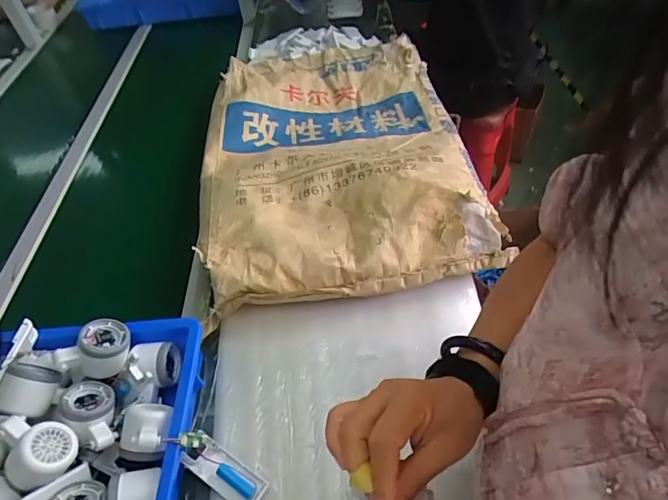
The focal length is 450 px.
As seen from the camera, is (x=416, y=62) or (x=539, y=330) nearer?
(x=539, y=330)

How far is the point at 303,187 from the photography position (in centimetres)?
74.3

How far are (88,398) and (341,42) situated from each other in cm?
98.8

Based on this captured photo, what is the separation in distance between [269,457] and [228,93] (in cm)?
76.2

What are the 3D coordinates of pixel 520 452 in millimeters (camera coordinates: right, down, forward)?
(121, 131, 295)

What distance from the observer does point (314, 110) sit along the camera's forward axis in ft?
3.321

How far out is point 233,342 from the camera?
2.105 ft

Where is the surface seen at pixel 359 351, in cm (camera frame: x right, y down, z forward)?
(3.4, 13.7, 61.6)

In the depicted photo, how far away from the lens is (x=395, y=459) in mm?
281

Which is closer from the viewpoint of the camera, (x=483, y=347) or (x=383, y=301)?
(x=483, y=347)

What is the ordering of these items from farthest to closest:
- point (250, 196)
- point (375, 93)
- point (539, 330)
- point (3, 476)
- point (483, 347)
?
point (375, 93) > point (250, 196) > point (3, 476) > point (483, 347) > point (539, 330)

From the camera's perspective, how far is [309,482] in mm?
529

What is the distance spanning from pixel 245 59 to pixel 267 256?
28.56 inches

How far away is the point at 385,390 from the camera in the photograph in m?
0.324

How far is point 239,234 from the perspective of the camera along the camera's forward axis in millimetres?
678

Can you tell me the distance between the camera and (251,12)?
131.6cm

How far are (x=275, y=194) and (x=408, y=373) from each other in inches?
13.66

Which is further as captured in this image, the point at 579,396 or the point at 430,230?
the point at 430,230

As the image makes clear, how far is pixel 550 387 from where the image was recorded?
11.25 inches

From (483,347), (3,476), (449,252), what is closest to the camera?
(483,347)

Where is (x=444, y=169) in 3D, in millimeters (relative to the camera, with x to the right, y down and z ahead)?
(177, -128, 725)

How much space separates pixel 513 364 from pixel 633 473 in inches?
3.77

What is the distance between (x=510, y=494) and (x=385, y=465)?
3.58 inches
